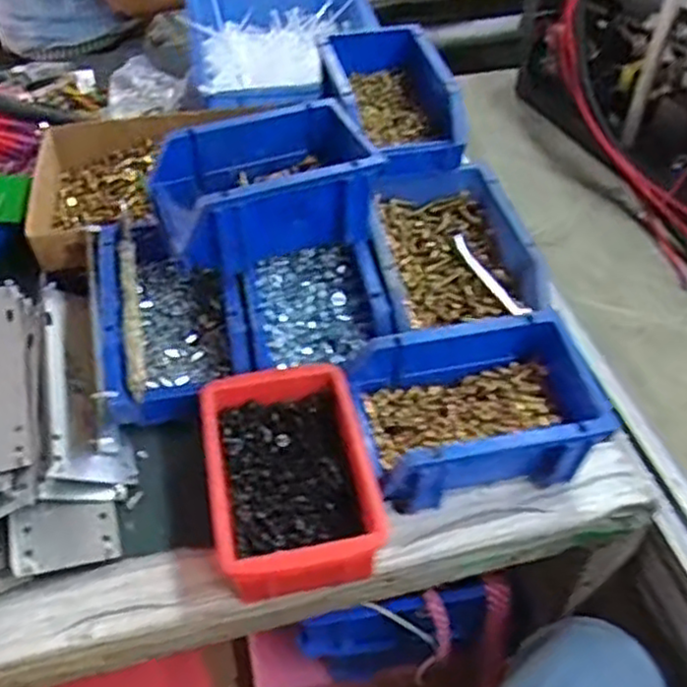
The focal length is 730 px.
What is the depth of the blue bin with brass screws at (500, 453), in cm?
50.3
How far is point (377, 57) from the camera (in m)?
0.627
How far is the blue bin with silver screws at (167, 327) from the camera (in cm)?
56.0
